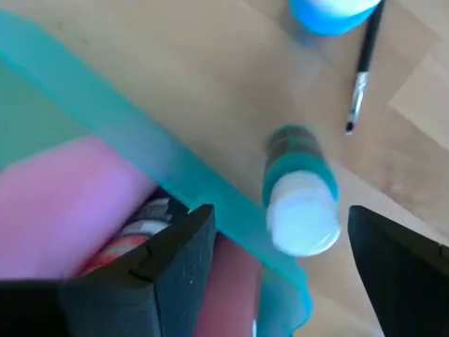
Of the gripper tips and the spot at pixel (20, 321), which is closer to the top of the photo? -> the gripper tips
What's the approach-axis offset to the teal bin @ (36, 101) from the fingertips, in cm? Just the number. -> 10.9
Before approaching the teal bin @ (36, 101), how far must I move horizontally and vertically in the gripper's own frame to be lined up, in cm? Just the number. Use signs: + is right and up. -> (-15.8, 2.5)
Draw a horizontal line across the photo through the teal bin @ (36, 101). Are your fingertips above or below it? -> below
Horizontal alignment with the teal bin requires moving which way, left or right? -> left
